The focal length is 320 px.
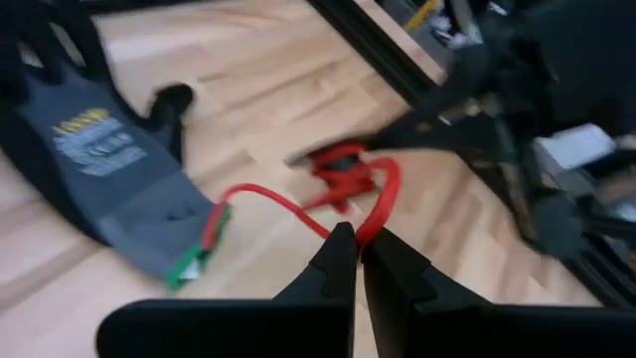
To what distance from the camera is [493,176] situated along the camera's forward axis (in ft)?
1.561

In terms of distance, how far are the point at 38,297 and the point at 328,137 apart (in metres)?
0.284

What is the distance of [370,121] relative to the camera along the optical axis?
16.93 inches

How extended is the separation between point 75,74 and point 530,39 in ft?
0.927

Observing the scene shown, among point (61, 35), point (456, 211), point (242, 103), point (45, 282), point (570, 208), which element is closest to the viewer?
point (570, 208)

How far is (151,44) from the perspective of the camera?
323 millimetres

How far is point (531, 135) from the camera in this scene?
0.177 metres

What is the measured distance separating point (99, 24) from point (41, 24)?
10.2 centimetres

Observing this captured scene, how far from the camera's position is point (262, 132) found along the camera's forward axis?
0.333 metres

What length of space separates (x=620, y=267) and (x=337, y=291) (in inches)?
25.99

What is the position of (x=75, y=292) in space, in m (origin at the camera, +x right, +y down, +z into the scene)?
(-0.153, 0.069, 0.198)

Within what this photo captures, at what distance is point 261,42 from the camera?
40.8 cm

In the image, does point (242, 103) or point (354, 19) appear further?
point (354, 19)

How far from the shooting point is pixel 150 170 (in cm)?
24.1

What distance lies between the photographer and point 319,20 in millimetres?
501

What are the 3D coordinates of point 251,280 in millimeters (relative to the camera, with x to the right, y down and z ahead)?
(-54, 77, 253)

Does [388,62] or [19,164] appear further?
[388,62]
